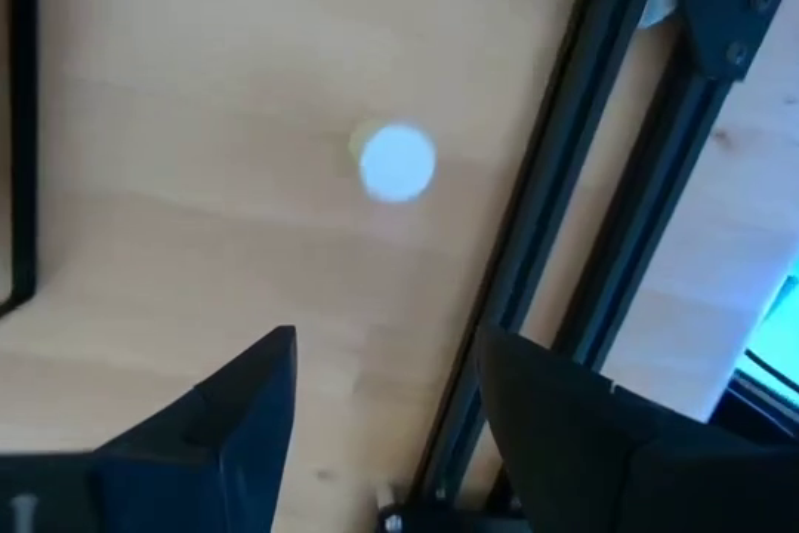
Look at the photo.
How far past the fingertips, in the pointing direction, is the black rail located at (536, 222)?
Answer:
12.4 cm
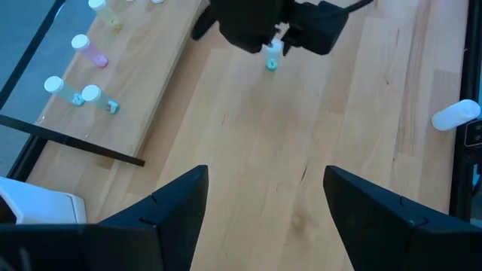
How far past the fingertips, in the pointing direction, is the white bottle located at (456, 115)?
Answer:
27.0 cm
